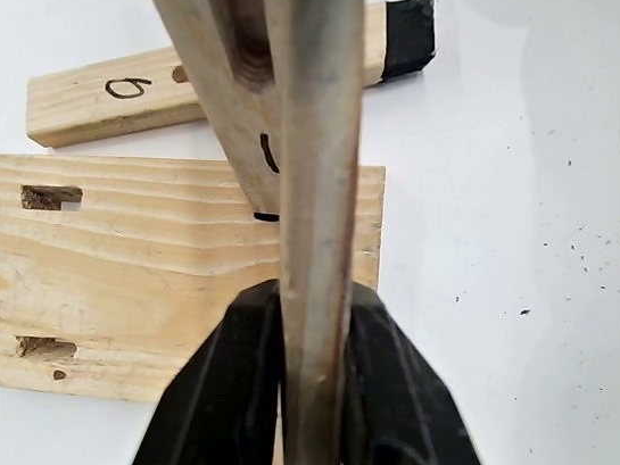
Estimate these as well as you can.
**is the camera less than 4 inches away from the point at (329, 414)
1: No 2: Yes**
2

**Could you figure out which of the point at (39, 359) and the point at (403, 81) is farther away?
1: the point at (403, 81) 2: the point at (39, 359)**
1

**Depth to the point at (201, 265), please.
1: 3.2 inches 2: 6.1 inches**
2

